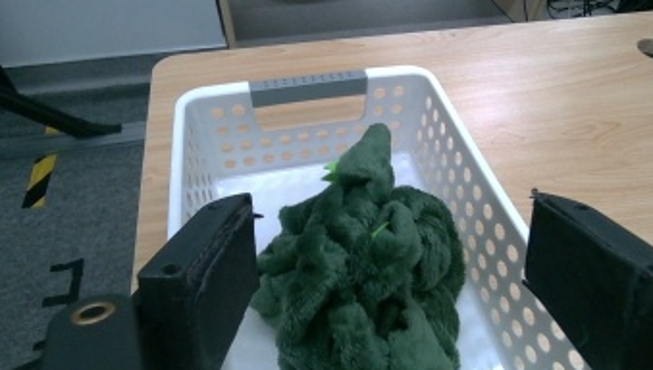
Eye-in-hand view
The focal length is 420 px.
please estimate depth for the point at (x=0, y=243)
39.3 inches

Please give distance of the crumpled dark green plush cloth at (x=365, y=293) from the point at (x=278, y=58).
12.6 inches

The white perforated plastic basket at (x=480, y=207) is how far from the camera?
9.2 inches

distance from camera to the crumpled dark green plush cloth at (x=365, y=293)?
6.8 inches

